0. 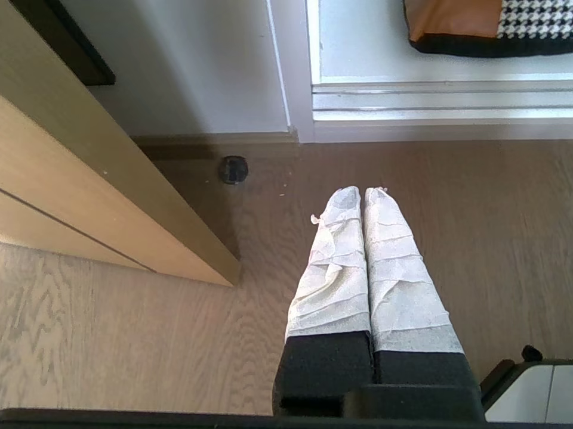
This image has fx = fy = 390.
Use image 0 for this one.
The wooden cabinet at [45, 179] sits 33.5 cm from the camera.
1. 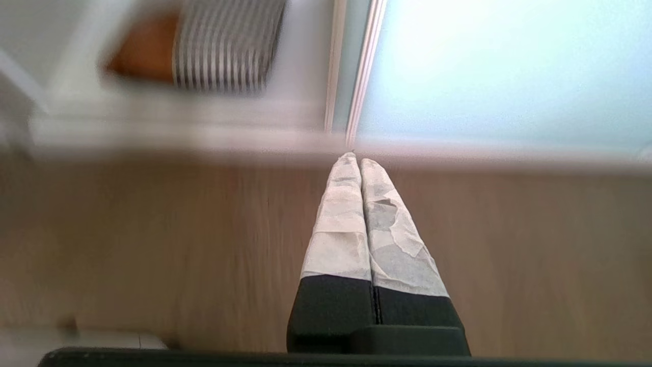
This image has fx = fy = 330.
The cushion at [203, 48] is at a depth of 79.7 cm.
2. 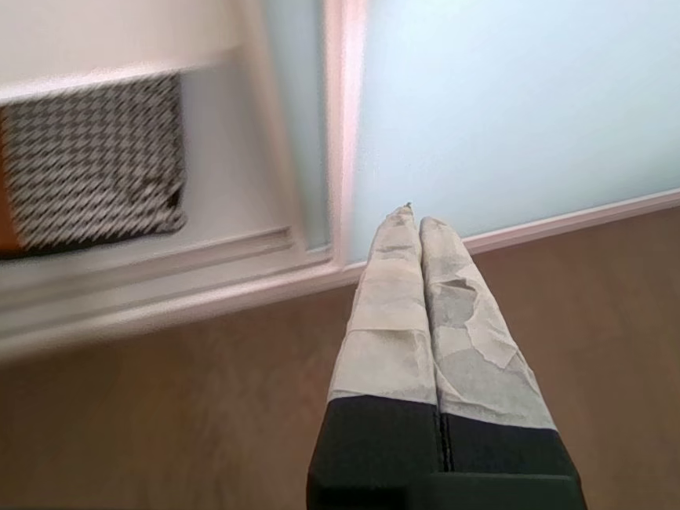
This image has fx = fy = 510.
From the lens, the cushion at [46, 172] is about 76.3 cm away.
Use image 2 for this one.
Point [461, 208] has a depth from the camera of 70.0 cm.
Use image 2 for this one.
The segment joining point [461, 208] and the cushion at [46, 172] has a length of 60.2 cm.
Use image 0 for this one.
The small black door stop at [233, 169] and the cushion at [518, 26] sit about 61.7 cm from each other.
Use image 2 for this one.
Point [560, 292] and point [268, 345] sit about 55.3 cm from each other.
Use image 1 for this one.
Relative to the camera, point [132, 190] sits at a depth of 83.9 cm.
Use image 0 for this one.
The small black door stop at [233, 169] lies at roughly 82.2 cm from the camera.
